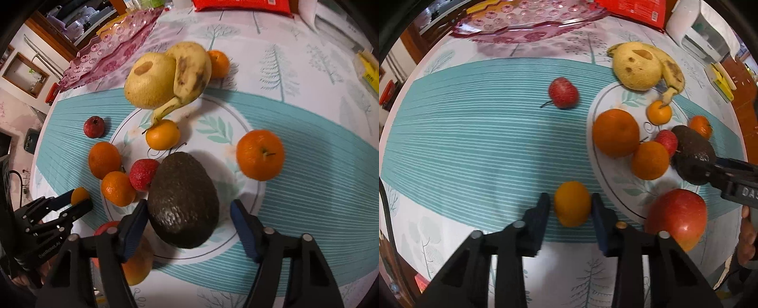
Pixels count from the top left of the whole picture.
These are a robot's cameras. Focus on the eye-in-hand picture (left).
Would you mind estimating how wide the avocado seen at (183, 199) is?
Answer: Roughly 5.4 centimeters.
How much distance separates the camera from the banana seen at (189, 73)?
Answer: The banana seen at (189, 73) sits about 10.6 centimeters away.
